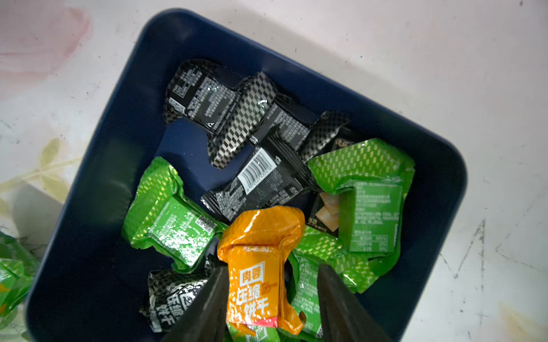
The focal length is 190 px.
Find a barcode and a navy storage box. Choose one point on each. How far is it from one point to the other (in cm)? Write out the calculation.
Barcode: pixel (261, 164), depth ≈ 11.8 cm
Navy storage box: pixel (90, 289), depth ≈ 13.3 cm
Gap across the image ≈ 14.4 cm
Depth gap = 13.3 - 11.8 = 1.5 cm
Distance = sqrt(gap across the image^2 + depth gap^2) = sqrt(14.4^2 + 1.5^2) = 14.5 cm
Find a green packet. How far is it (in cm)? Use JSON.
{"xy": [166, 223], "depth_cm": 13.8}
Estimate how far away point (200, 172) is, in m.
0.157
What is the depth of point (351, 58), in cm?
15.6
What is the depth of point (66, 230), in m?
0.105
